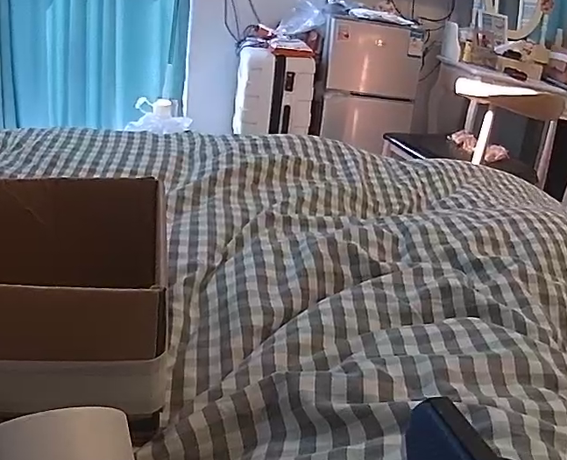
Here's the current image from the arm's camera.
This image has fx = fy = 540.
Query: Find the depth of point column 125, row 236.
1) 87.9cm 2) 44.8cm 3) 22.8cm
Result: 2
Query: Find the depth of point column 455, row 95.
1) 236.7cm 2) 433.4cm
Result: 1
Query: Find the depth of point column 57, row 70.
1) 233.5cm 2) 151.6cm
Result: 1
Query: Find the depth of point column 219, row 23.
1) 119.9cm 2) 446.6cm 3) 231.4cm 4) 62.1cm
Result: 3
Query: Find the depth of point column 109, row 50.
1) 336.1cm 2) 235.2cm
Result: 2
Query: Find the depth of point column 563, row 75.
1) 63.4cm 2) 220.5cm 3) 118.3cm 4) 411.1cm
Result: 2
